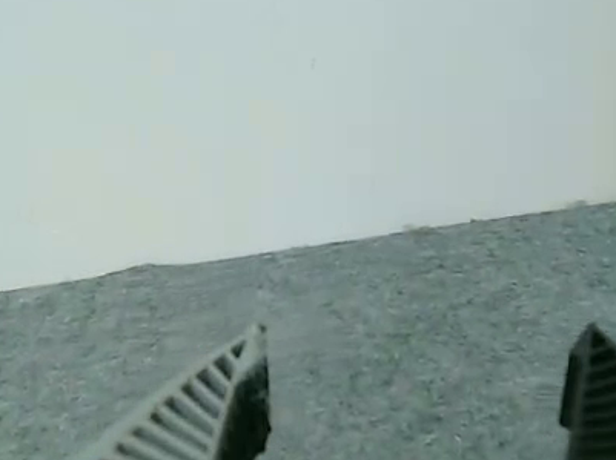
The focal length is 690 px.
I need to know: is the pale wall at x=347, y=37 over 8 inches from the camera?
Yep.
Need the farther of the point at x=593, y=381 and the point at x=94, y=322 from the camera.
The point at x=94, y=322 is the more distant one.
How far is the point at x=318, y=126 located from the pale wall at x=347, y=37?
Roughly 2.3 inches in a straight line.
